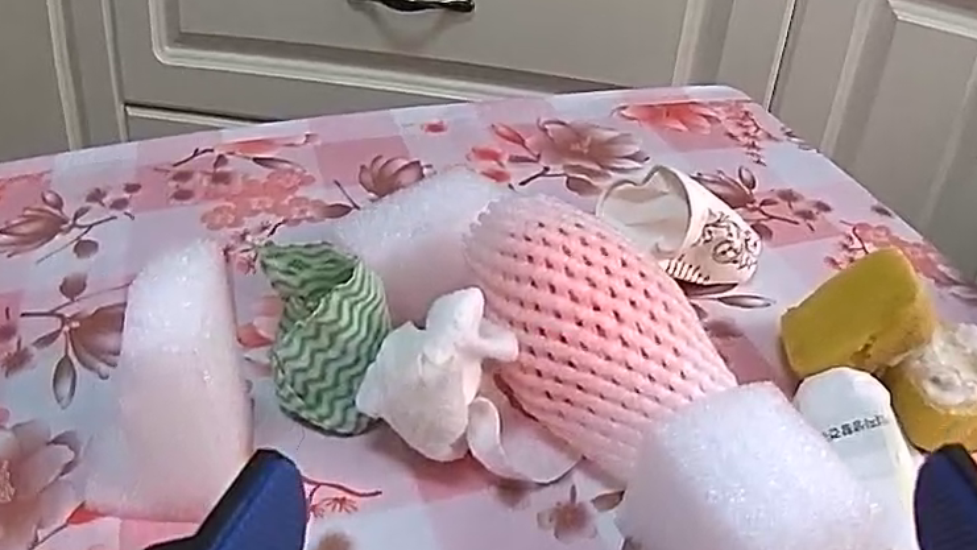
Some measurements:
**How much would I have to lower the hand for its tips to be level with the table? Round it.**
14 cm

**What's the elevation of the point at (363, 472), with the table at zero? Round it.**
0 cm

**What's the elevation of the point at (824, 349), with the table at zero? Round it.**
3 cm

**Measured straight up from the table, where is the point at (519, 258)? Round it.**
7 cm

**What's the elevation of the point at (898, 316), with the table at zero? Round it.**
5 cm

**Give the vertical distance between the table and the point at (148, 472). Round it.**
3 cm

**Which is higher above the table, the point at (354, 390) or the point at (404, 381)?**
The point at (404, 381)

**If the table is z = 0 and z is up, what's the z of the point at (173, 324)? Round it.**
8 cm

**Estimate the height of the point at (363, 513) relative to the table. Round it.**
0 cm

